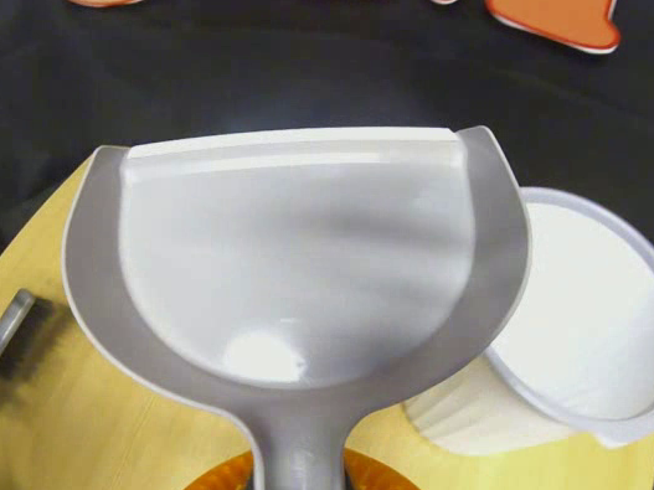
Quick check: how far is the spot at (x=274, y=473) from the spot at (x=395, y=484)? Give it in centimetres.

3.5 centimetres

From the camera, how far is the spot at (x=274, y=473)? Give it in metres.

0.096 metres

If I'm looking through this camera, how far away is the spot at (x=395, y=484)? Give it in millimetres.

97 millimetres

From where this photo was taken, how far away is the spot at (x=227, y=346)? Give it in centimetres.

14.2 centimetres

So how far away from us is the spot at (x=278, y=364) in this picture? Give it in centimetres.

14.0 centimetres

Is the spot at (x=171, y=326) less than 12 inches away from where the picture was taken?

Yep

